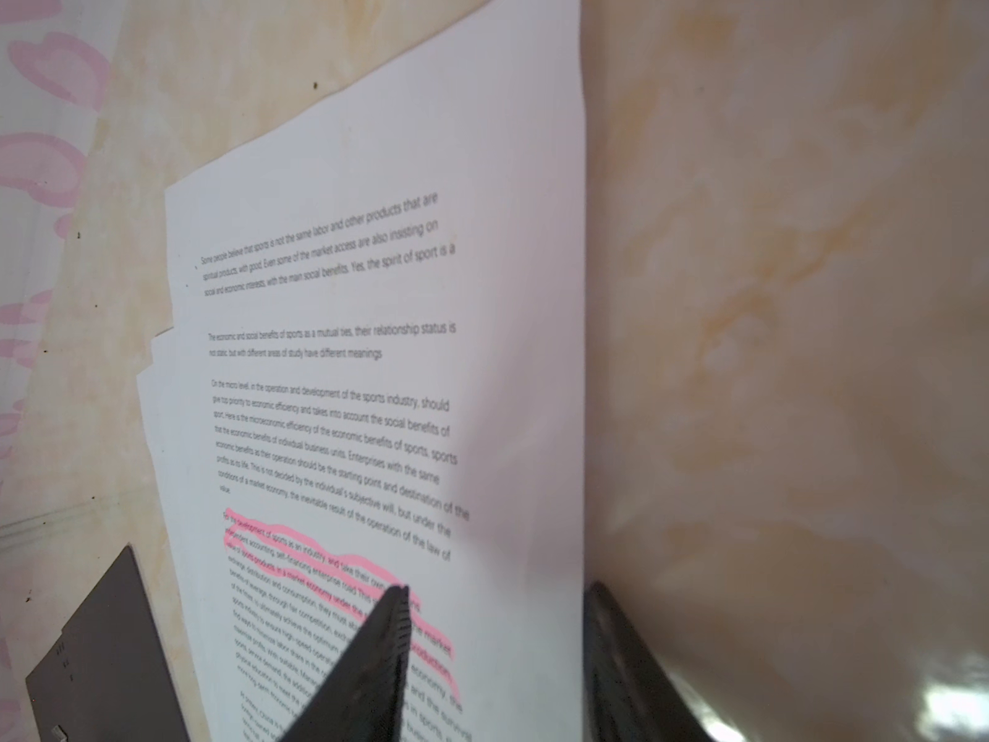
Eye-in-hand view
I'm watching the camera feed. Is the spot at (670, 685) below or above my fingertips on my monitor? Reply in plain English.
In the frame, the spot at (670, 685) is below the fingertips.
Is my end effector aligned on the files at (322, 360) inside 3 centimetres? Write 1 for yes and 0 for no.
0
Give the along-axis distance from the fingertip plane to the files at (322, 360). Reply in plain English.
The approach-axis offset between the TCP and the files at (322, 360) is 2.7 inches.
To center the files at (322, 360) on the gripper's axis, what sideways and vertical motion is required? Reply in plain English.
The in-plane displacement from the gripper axis to the files at (322, 360) amounts to 2.2 inches left and 1.0 inches up.
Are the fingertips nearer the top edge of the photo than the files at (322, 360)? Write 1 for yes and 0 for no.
0.
